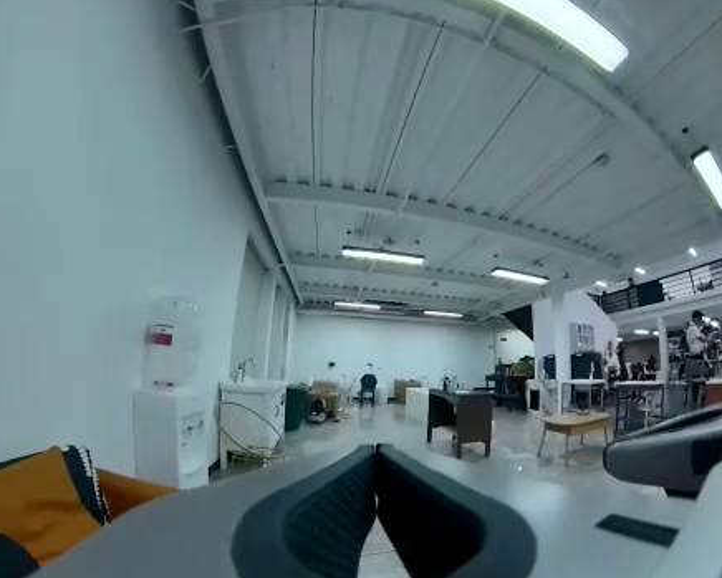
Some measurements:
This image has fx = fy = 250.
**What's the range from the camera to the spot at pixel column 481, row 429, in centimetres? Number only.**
242.2

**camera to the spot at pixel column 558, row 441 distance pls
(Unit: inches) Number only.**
97.4

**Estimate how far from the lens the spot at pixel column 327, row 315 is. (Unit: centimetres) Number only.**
484.7

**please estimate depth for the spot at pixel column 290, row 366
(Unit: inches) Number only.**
176.6

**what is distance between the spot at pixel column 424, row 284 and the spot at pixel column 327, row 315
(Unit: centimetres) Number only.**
198.6

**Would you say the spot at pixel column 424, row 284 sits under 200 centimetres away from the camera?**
nope

